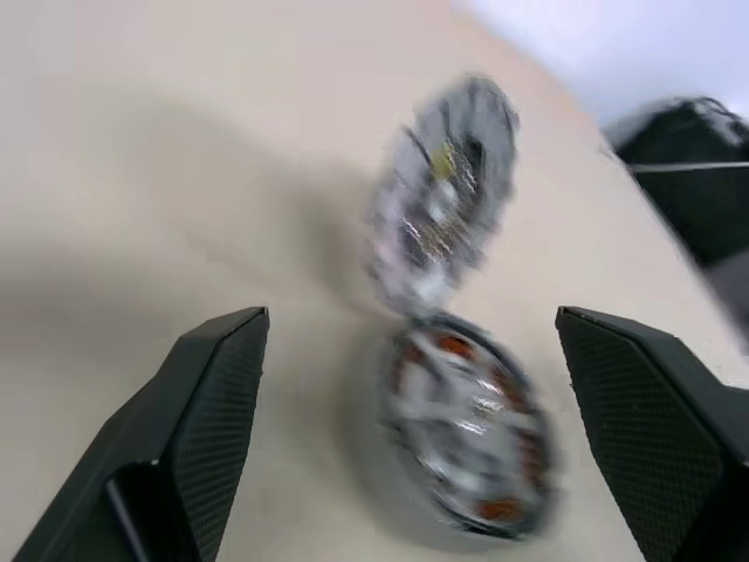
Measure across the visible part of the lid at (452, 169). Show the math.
Physical size ≈ 9.6 cm
Edges: (393, 308), (490, 81)
Size in pixels = √((490 − 393)² + (308 − 81)²) = 247 px
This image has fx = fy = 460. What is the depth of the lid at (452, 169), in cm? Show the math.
Distance from the camera = focal length × physical size / size in pixels = 460 × 9.6 / 247 = 17.9 cm
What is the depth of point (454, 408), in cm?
19.5
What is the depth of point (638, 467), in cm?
7.3
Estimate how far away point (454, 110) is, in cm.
17.0
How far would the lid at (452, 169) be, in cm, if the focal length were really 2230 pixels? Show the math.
Distance from the camera = focal length × physical size / size in pixels = 2230 × 9.6 / 247 = 86.7 cm
